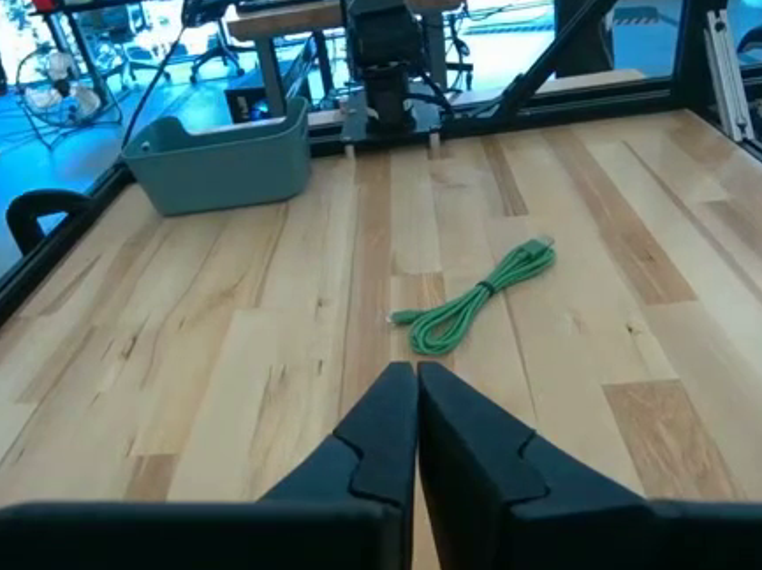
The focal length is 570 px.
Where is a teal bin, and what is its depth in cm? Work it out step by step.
Pixel: (238, 166)
Edges: (133, 172), (309, 146)
Span in pixels = sqrt((309 - 133)^2 + (172 - 146)^2) = 178 px
Actual span ≈ 20.2 cm
Depth = focal length * actual span / span in pixels = 570 * 20.2 / 178 = 64.7 cm
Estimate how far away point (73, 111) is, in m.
4.358
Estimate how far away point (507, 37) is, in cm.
395.6
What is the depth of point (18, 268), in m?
0.594
